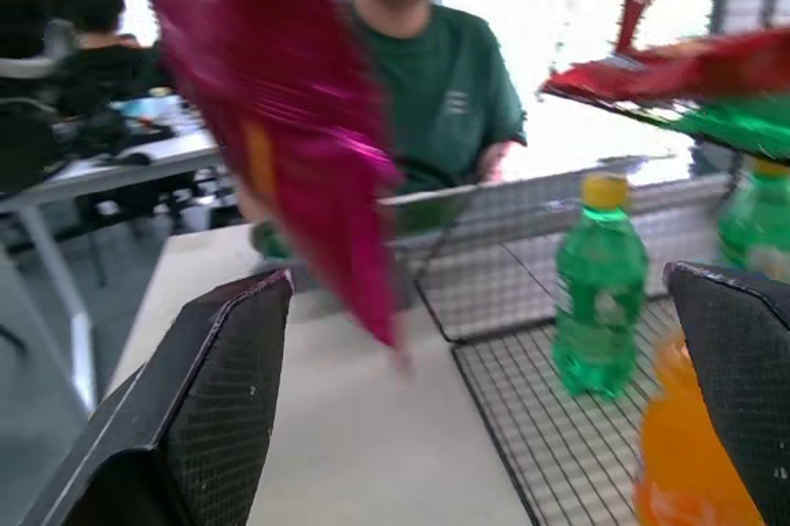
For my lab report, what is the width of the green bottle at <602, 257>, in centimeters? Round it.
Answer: About 5 centimeters.
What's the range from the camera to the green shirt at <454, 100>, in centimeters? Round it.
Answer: Roughly 87 centimeters from the viewpoint.
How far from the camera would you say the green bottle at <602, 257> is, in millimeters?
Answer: Close to 335 millimeters.
